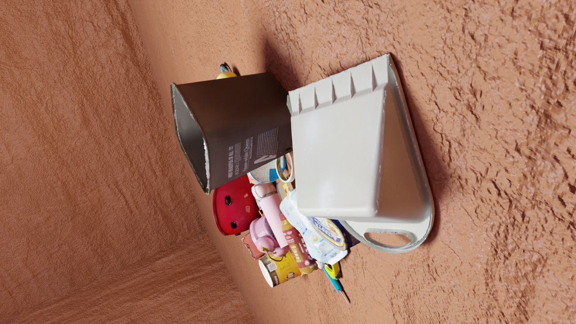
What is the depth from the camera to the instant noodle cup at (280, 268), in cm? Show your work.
Opposite edges: (262, 274), (295, 260)
Actual size across the view ≈ 11.0 cm
Size in the image = sqrt((295 - 262)^2 + (274 - 260)^2) = 36 px
Focal length ≈ 410 px
Distance from the camera = focal length * actual size / size in the image = 410 * 11.0 / 36 = 125.3 cm
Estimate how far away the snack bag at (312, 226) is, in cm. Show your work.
Opposite edges: (291, 191), (338, 261)
Actual size across the view ≈ 19.6 cm
Size in the image = sqrt((338 - 291)^2 + (261 - 191)^2) = 84 px
Distance from the camera = focal length * actual size / size in the image = 410 * 19.6 / 84 = 95.7 cm
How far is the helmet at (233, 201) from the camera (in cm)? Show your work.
Opposite edges: (228, 182), (241, 232)
Actual size across the view ≈ 16.6 cm
Size in the image = sqrt((241 - 228)^2 + (232 - 182)^2) = 52 px
Distance from the camera = focal length * actual size / size in the image = 410 * 16.6 / 52 = 130.9 cm
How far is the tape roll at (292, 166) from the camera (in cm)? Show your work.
Opposite edges: (286, 153), (291, 182)
Actual size across the view ≈ 7.1 cm
Size in the image = sqrt((291 - 286)^2 + (182 - 153)^2) = 29 px
Distance from the camera = focal length * actual size / size in the image = 410 * 7.1 / 29 = 100.4 cm
